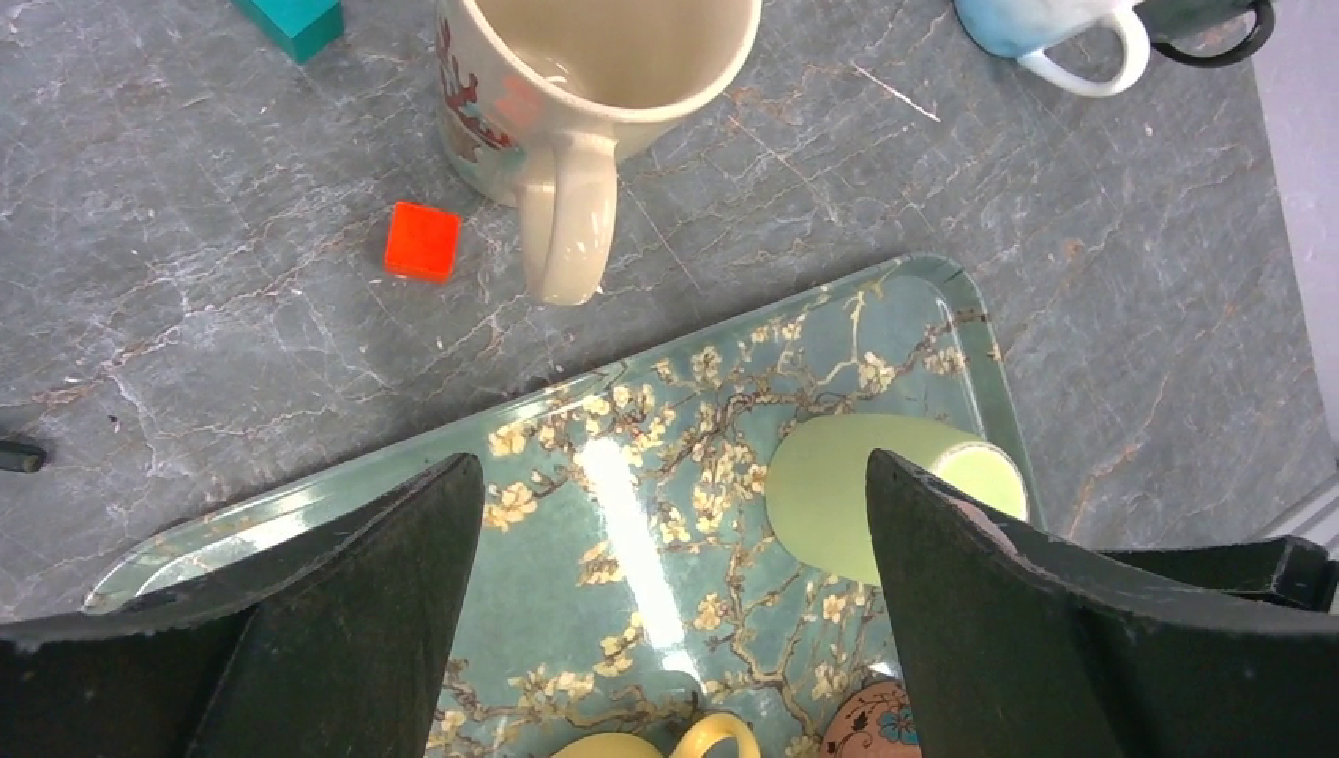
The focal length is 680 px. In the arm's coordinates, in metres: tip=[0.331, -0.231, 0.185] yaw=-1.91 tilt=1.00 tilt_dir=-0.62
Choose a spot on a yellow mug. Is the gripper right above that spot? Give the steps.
Yellow mug: at (717, 727)
Going straight down, the gripper lands at: (528, 444)
Gap right in the picture ≈ 0.082 m
Gap up in the picture ≈ -0.130 m
Picture right, in the arm's axes = (cos(yaw), sin(yaw)) = (cos(-1.91), sin(-1.91)) = (-0.333, -0.943)
Picture up, in the arm's axes = (-sin(yaw), cos(yaw)) = (0.943, -0.333)
Move = gap right × picture right + gap up × picture up = 0.082 × (-0.333, -0.943) + (-0.130) × (0.943, -0.333) = (-0.150, -0.034) m
Goal = tip + move = (0.331, -0.231) + (-0.150, -0.034) = (0.181, -0.265) m
Length of the move = √((-0.150)² + (-0.034)²) = 0.154 m
Lined up (within 0.02 m)? 0.154 ≥ 0.02, so no
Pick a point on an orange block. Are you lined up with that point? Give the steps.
Orange block: at (425, 228)
Going straight down, the gripper lands at: (528, 444)
Gap right in the picture ≈ -0.045 m
Gap up in the picture ≈ 0.087 m
Picture right, in the arm's axes = (cos(yaw), sin(yaw)) = (cos(-1.91), sin(-1.91)) = (-0.333, -0.943)
Picture up, in the arm's axes = (-sin(yaw), cos(yaw)) = (0.943, -0.333)
Move = gap right × picture right + gap up × picture up = -0.045 × (-0.333, -0.943) + 0.087 × (0.943, -0.333) = (0.097, 0.013) m
Goal = tip + move = (0.331, -0.231) + (0.097, 0.013) = (0.428, -0.218) m
Length of the move = √(0.097² + 0.013²) = 0.098 m
Lined up (within 0.02 m)? 0.098 ≥ 0.02, so no
